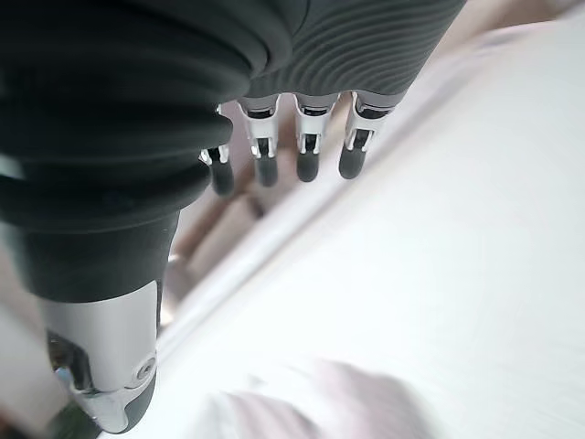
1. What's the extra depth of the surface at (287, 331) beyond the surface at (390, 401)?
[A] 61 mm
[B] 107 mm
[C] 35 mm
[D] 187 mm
[D] 187 mm
